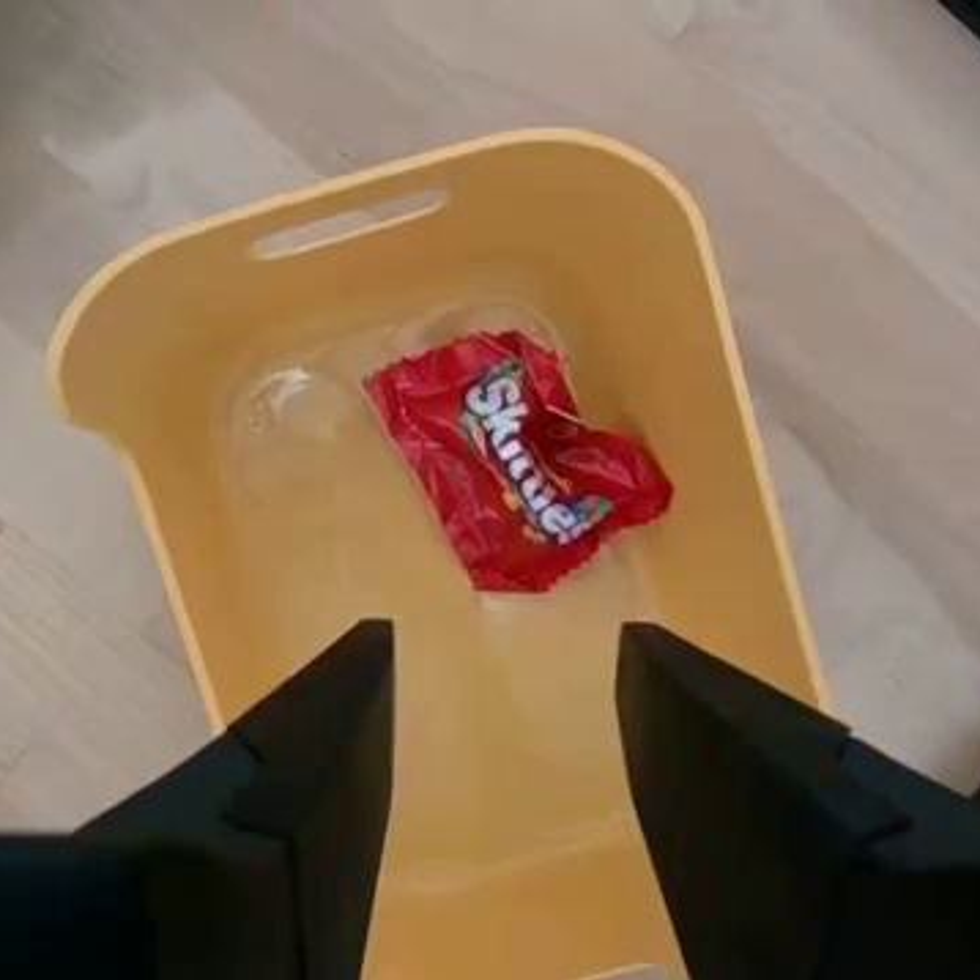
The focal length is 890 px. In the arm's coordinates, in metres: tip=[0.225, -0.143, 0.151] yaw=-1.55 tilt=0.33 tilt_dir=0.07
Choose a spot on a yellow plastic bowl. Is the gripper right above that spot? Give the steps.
Yellow plastic bowl: pixel (554, 231)
Where the gripper would land: (475, 548)
Gap right in the image ≈ 0.018 m
Gap up in the image ≈ 0.082 m
Image right, in the arm's axes = (cos(yaw), sin(yaw)) = (cos(-1.55), sin(-1.55)) = (0.021, -1.000)
Image up, in the arm's axes = (-sin(yaw), cos(yaw)) = (1.000, 0.021)
Move = gap right × image right + gap up × image up = 0.018 × (0.021, -1.000) + 0.082 × (1.000, 0.021) = (0.082, -0.016) m
New position = tip + move = (0.225, -0.143) + (0.082, -0.016) = (0.307, -0.159) m
Distance to move = √(0.082² + (-0.016)²) = 0.084 m
Lined up (within 0.02 m)? 0.084 ≥ 0.02, so no
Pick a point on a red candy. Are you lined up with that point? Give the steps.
Red candy: pixel (543, 483)
Where the gripper would land: (475, 548)
Gap right in the image ≈ 0.018 m
Gap up in the image ≈ 0.020 m
Image right, in the arm's axes = (cos(yaw), sin(yaw)) = (cos(-1.55), sin(-1.55)) = (0.021, -1.000)
Image up, in the arm's axes = (-sin(yaw), cos(yaw)) = (1.000, 0.021)
Move = gap right × image right + gap up × image up = 0.018 × (0.021, -1.000) + 0.020 × (1.000, 0.021) = (0.020, -0.018) m
New position = tip + move = (0.225, -0.143) + (0.020, -0.018) = (0.245, -0.161) m
Distance to move = √(0.020² + (-0.018)²) = 0.027 m
Lined up (within 0.02 m)? 0.027 ≥ 0.02, so no
